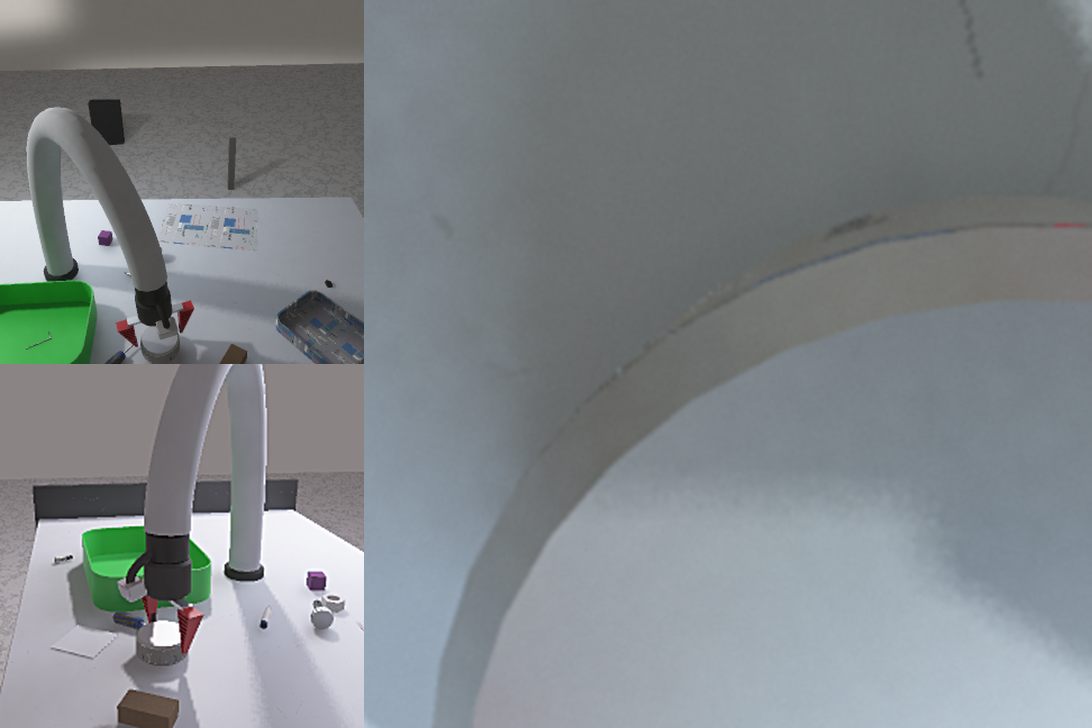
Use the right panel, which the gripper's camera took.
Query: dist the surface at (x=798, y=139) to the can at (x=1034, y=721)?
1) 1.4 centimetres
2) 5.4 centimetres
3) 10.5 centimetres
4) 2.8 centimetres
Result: 2
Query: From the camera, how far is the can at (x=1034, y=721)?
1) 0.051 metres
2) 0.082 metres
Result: 2
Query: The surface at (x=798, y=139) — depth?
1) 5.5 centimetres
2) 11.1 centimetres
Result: 2
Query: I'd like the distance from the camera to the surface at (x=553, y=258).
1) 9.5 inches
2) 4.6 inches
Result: 2
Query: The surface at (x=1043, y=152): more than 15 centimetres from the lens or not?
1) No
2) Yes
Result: 1
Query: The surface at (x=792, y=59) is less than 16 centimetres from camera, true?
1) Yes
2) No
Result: 1
